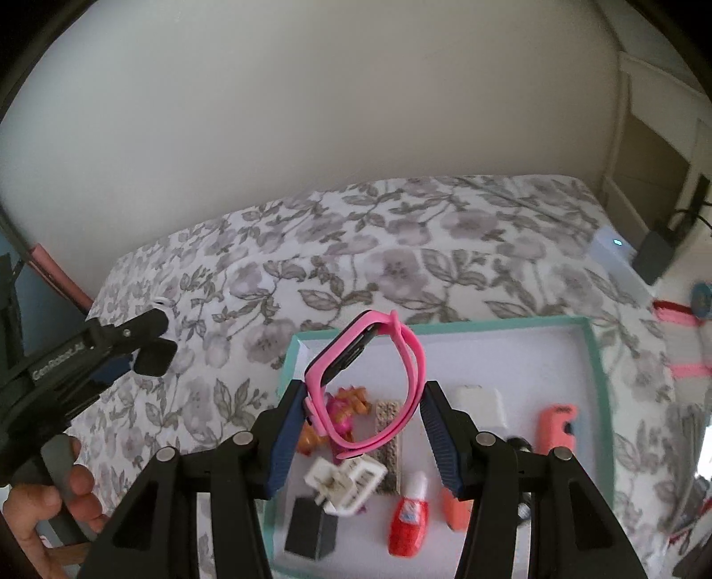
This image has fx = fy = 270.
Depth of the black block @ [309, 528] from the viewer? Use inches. About 6.0 in from the camera.
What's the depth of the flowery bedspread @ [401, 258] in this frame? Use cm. The flowery bedspread @ [401, 258] sits about 29.9 cm away.
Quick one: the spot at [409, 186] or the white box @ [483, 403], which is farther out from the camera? That would be the spot at [409, 186].
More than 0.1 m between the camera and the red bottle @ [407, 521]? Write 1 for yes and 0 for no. 1
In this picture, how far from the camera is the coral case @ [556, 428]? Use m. 0.160 m from the camera.
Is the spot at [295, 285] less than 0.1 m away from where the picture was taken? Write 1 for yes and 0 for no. 0
